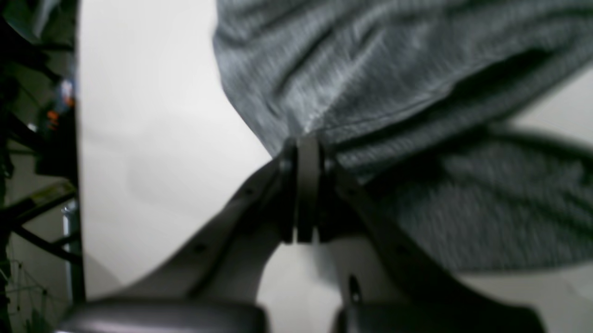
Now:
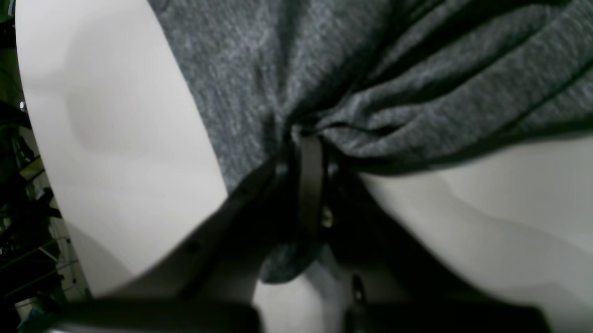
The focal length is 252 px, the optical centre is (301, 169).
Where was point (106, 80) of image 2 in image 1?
[172, 154]
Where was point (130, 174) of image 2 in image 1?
[168, 223]
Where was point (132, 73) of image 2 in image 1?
[196, 156]
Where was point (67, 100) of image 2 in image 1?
[129, 158]
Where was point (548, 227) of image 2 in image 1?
hidden
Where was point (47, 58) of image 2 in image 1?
[122, 125]
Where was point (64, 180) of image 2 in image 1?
[98, 217]
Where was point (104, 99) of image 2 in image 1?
[165, 166]
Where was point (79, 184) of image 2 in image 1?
[113, 222]
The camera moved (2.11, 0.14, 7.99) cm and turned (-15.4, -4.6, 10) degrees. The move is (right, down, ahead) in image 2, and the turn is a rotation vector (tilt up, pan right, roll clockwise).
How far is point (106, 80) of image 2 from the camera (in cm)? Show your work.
Match in image 1: (172, 154)
Lens distortion: small
Corrected for the turn = (172, 154) rotated by (15.4, 4.6, -10) degrees = (185, 107)
Disparity in x = 185 - 106 = 79 px
Pixels from centre = 185 - 301 = -116 px
Depth = (focal length * move right - pixels from centre * move ahead) / disparity = (252 * 2.11 - (-116) * 7.99) / 79 = (531.72 - (-926.84)) / 79 = 1458.56 / 79 = 18.5 cm
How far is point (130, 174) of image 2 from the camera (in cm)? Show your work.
Match in image 1: (168, 223)
Lens distortion: small
Corrected for the turn = (168, 223) rotated by (15.4, 4.6, -10) degrees = (201, 173)
Disparity in x = 201 - 130 = 71 px
Pixels from centre = 201 - 301 = -100 px
Depth = (focal length * move right - pixels from centre * move ahead) / disparity = (252 * 2.11 - (-100) * 7.99) / 71 = (531.72 - (-799)) / 71 = 1330.72 / 71 = 18.7 cm
